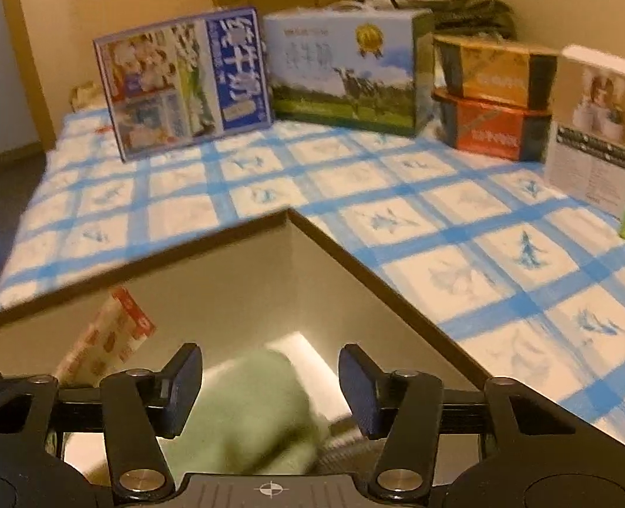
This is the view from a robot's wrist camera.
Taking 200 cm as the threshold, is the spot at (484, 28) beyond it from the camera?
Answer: No.
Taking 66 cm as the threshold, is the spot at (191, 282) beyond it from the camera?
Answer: No.
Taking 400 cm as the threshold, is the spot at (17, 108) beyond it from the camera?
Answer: No.
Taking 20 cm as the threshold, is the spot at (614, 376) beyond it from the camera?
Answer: Yes.
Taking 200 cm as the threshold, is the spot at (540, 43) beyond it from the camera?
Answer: No.
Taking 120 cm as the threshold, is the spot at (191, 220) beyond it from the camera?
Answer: No.
